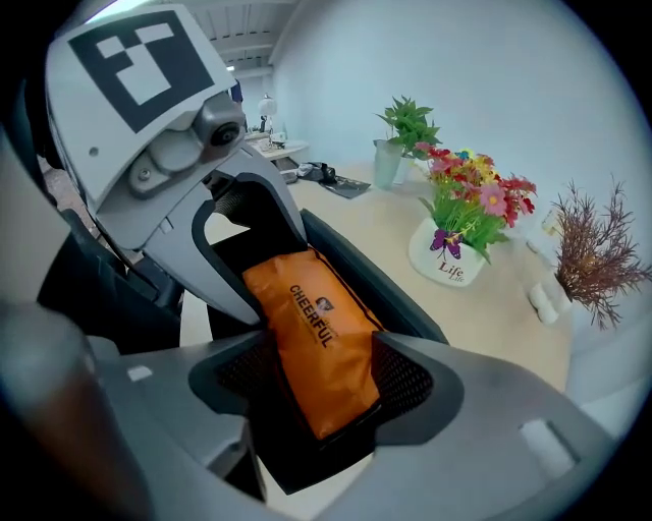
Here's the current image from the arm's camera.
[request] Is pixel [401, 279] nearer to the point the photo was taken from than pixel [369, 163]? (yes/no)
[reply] Yes
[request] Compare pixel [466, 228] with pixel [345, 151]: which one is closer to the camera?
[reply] pixel [466, 228]
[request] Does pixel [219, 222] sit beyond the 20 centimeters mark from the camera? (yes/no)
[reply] Yes
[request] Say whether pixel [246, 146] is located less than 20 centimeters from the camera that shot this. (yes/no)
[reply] Yes
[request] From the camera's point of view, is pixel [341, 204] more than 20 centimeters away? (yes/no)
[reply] Yes
